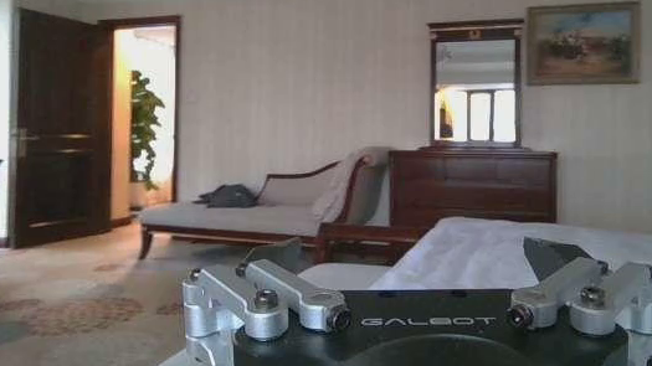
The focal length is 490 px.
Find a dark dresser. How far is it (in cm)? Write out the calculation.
Position in the image: (499, 184)
Edge pixels: (390, 187), (555, 187)
Apparent size = 555 - 390 = 165 px
Physical size ≈ 113.5 cm
Distance = focal length × physical size / apparent size = 490 × 113.5 / 165 = 337.1 cm
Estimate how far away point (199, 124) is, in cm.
441.0
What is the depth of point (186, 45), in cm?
445.2
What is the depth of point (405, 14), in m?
4.005
